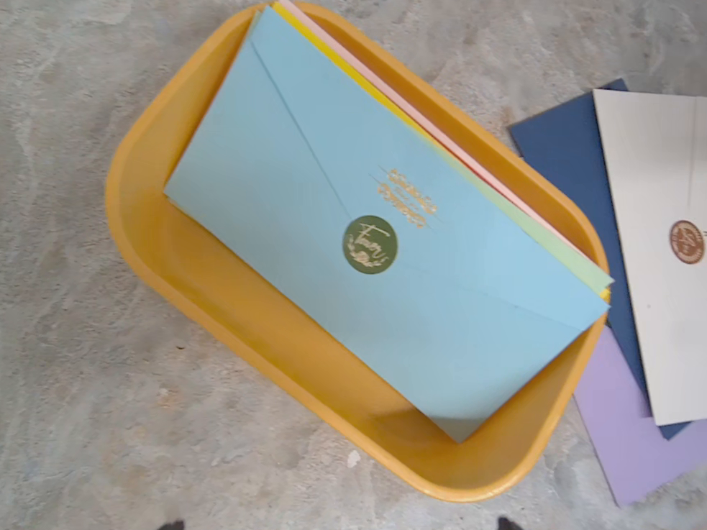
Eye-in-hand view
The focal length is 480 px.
### Moving the center of a region of interest from the round brown seal at (686, 238) over to the navy envelope, is the horizontal move to the left or right?
left

### Suppose the round brown seal at (686, 238) slid a tiny bit right within the picture. Would its on-screen distance from the navy envelope grow?
yes

